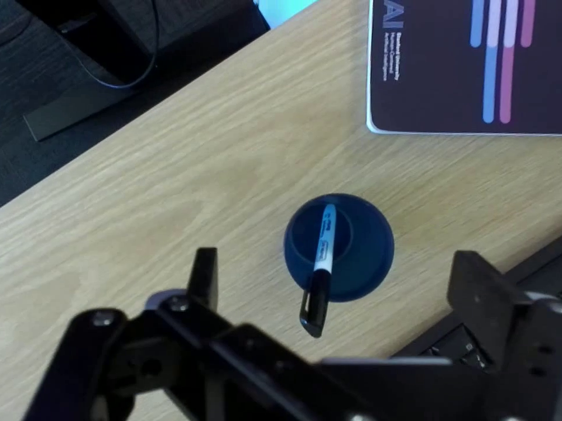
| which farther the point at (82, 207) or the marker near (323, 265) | point at (82, 207) |
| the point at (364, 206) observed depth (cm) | 30 |
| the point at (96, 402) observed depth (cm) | 8 |
